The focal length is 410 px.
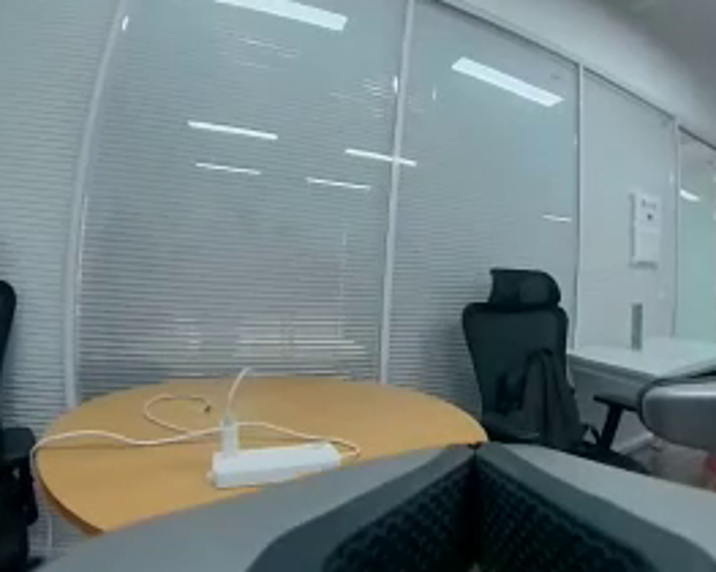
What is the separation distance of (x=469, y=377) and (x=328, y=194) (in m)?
0.950

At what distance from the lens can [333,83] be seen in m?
1.470

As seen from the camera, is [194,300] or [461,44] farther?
[461,44]

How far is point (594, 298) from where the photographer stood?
192.9 centimetres

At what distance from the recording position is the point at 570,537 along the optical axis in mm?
67

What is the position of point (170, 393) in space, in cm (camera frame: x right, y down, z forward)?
(-53.1, 30.1, 115.7)

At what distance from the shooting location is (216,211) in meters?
1.388

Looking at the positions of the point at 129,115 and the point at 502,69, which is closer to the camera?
the point at 129,115

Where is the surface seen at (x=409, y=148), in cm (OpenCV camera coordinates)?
(19.0, -54.5, 156.3)

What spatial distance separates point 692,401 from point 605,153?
2.322m

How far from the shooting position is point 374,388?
1340 mm

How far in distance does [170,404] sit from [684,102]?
11.460ft

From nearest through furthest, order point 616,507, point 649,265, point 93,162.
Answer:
point 616,507
point 93,162
point 649,265

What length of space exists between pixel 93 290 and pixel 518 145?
5.826ft

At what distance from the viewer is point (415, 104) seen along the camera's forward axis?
1561mm

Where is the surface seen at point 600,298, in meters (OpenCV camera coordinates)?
(1.289, 0.087, 1.948)

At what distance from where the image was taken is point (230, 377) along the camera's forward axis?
1416mm

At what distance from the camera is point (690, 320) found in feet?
7.560

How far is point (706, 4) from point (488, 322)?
286.7 centimetres

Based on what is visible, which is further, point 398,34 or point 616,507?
point 398,34

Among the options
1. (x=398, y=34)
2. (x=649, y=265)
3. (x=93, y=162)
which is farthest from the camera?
(x=649, y=265)

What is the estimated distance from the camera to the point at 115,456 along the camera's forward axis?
72.2cm

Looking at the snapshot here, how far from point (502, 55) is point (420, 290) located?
3.912ft
